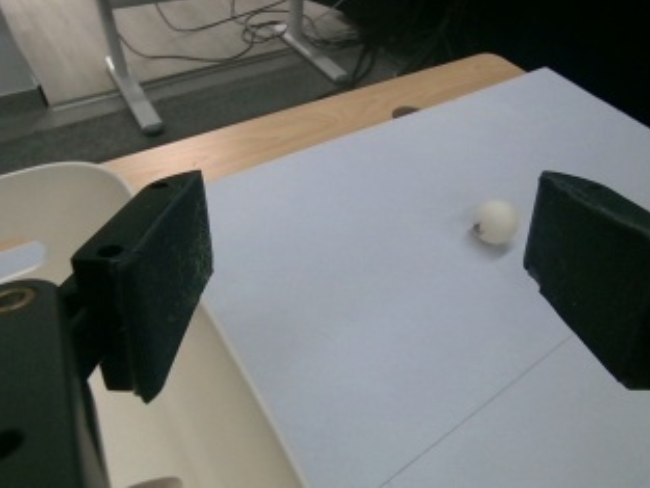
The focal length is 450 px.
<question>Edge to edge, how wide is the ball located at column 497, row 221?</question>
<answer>Around 1.5in</answer>
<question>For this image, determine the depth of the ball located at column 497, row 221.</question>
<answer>Around 15.4in</answer>
